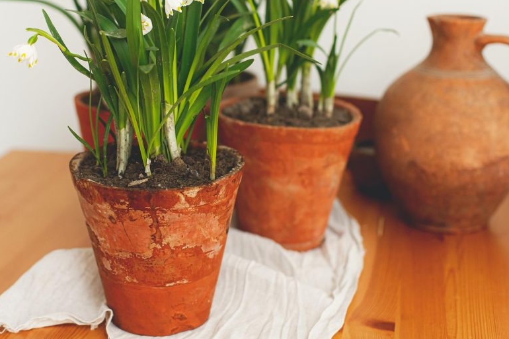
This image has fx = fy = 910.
(1) Who's farther from the camera here, the plant cluster in pot near [156, 108] or the clay jug?
Solution: The clay jug
(2) Could you tell me how long the clay pot rim near [156, 189] is in the real world, in cm?
Solution: 14.3 cm
(3) Depth estimate for the clay pot rim near [156, 189], please. Answer in cm.
Solution: 69.7 cm
